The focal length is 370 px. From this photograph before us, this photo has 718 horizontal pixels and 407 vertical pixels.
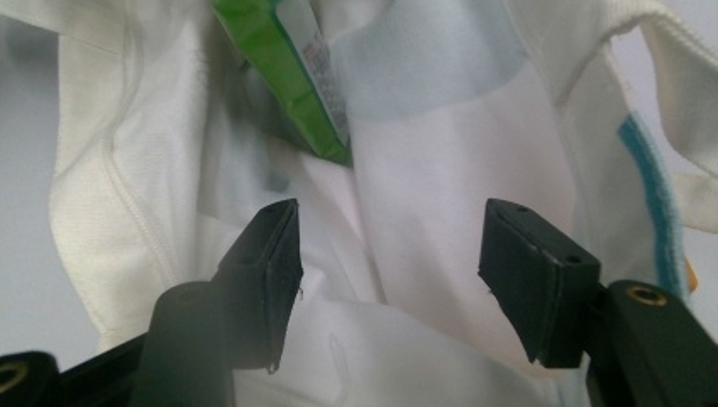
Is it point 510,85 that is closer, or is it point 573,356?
point 573,356

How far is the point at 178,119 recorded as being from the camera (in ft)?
0.47

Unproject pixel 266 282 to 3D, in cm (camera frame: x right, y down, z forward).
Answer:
(-1.7, 1.5, 6.9)

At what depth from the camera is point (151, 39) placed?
0.20 metres

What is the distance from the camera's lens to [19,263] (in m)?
0.18

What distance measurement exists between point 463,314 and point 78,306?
178 mm

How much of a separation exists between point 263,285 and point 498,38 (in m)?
0.13

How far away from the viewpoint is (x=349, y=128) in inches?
6.53

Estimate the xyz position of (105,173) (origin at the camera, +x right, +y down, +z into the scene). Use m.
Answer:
(-0.096, -0.011, 0.140)

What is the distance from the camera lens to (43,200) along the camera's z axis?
0.20m

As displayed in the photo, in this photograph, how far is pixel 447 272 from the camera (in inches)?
5.46

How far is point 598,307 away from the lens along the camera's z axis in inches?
2.61

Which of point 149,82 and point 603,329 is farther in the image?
point 149,82

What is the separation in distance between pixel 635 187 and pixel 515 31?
78mm

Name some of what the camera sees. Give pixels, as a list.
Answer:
- small white label [327, 72]

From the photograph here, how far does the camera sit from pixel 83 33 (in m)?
0.18

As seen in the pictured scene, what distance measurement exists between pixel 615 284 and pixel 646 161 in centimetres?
3.6

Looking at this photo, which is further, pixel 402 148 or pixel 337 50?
pixel 337 50
